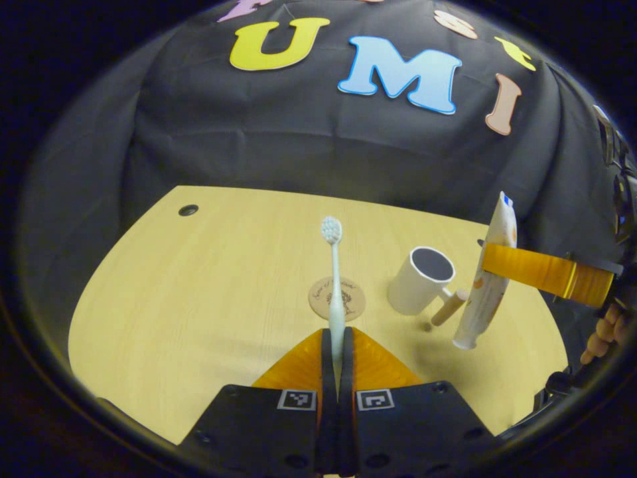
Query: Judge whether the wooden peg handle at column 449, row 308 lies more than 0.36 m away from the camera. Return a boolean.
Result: false
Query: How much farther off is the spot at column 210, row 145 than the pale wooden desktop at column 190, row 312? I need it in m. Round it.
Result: 0.40 m
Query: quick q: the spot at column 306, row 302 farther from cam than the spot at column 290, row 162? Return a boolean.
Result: false
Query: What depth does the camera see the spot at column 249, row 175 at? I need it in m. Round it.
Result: 0.78 m
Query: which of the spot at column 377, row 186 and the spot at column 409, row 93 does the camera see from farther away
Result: the spot at column 377, row 186
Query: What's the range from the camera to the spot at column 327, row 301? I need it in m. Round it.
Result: 0.35 m
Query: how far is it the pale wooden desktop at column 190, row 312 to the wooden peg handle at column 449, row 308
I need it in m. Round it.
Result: 0.42 m
